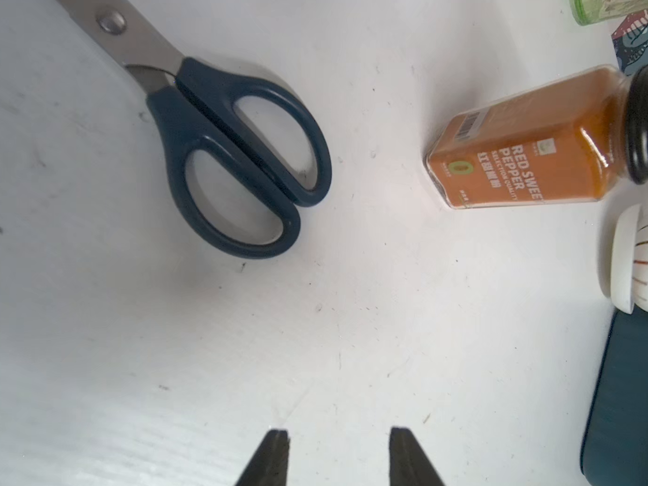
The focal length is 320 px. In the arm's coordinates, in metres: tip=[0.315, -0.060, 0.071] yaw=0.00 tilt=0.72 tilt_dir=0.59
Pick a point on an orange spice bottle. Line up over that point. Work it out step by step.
Orange spice bottle: pixel (547, 146)
Where the gripper would land: (263, 370)
Error right in the image: about 0.101 m
Error up in the image: about 0.094 m
Image right, in the arm's axes = (cos(yaw), sin(yaw)) = (cos(0.00), sin(0.00)) = (1.000, 0.000)
Image up, in the arm's axes = (-sin(yaw), cos(yaw)) = (0.000, 1.000)
Move = error right * image right + error up * image up = 0.101 * (1.000, 0.000) + 0.094 * (0.000, 1.000) = (0.101, 0.094) m
Goal = tip + move = (0.315, -0.060) + (0.101, 0.094) = (0.416, 0.034) m
Length of the move = sqrt(0.101^2 + 0.094^2) = 0.138 m
Lined up to begin with (within 0.02 m)? 0.138 >= 0.02, so no
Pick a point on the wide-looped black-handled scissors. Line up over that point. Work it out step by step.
Wide-looped black-handled scissors: pixel (191, 103)
Where the gripper would land: (263, 370)
Error right in the image: about -0.027 m
Error up in the image: about 0.104 m
Image right, in the arm's axes = (cos(yaw), sin(yaw)) = (cos(0.00), sin(0.00)) = (1.000, 0.000)
Image up, in the arm's axes = (-sin(yaw), cos(yaw)) = (0.000, 1.000)
Move = error right * image right + error up * image up = -0.027 * (1.000, 0.000) + 0.104 * (0.000, 1.000) = (-0.027, 0.104) m
Goal = tip + move = (0.315, -0.060) + (-0.027, 0.104) = (0.288, 0.044) m
Length of the move = sqrt((-0.027)^2 + 0.104^2) = 0.107 m
Lined up to begin with (within 0.02 m)? 0.107 >= 0.02, so no
